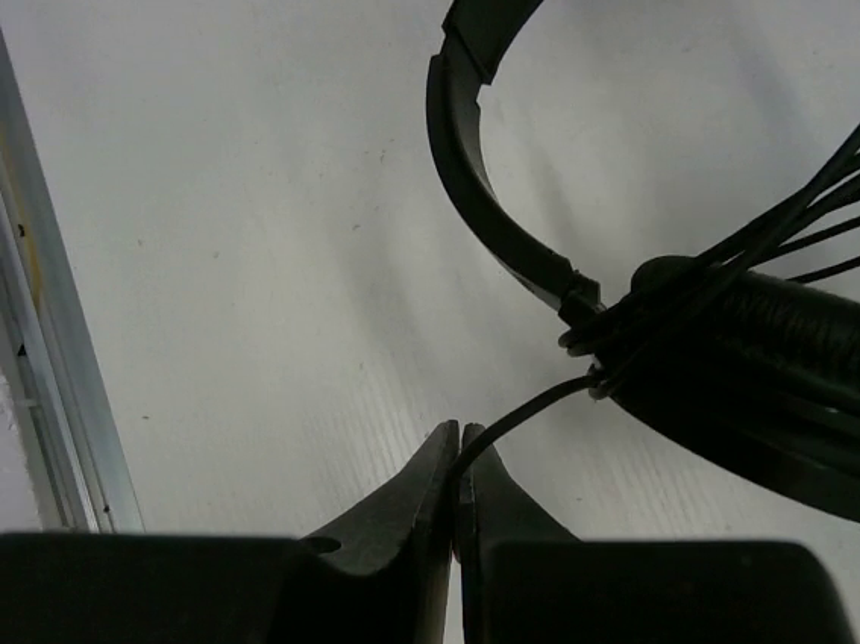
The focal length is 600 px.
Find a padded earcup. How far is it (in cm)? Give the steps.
Pixel: (821, 341)
Endpoints: (817, 394), (848, 300)
Span in pixels = √((848 − 817)² + (394 − 300)²) = 99 px
Physical span ≈ 1.9 cm
Distance from the camera = focal length × physical span / span in pixels = 600 × 1.9 / 99 = 11.5 cm
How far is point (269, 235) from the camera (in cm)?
26.5
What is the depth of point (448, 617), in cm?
4.9
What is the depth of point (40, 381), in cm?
27.4
